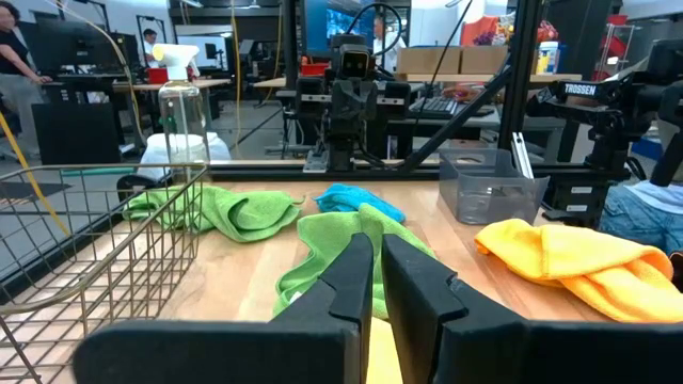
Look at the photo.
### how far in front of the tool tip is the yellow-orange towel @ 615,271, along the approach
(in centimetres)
About 20.6 centimetres.

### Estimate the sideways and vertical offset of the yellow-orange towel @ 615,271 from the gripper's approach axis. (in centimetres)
Move 26.6 centimetres to the right and 13.7 centimetres down.

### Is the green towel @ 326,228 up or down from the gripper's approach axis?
For pointing at the green towel @ 326,228, the required vertical shift in the gripper's frame is down.

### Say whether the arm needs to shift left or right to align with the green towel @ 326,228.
Confirmed: left.

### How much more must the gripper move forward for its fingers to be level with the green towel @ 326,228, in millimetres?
278 millimetres forward.

